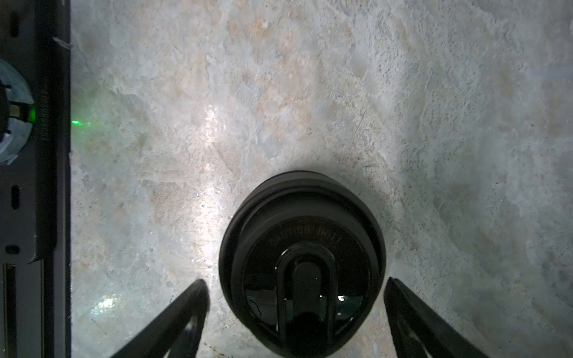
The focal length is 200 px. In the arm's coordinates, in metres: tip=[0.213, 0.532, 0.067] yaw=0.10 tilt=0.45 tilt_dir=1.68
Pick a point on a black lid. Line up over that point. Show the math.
Black lid: at (302, 263)
Where the gripper would land: (292, 288)
Offset right in the image ≈ 0.004 m
Offset up in the image ≈ 0.013 m
Image right, in the arm's axes = (cos(yaw), sin(yaw)) = (cos(0.10), sin(0.10)) = (0.995, 0.100)
Image up, in the arm's axes = (-sin(yaw), cos(yaw)) = (-0.100, 0.995)
Move = offset right * image right + offset up * image up = 0.004 * (0.995, 0.100) + 0.013 * (-0.100, 0.995) = (0.003, 0.013) m
Target = tip + move = (0.213, 0.532) + (0.003, 0.013) = (0.216, 0.545) m
Distance to move = sqrt(0.003^2 + 0.013^2) = 0.013 m
Lined up before the move (within 0.02 m)? 0.013 < 0.02, so yes
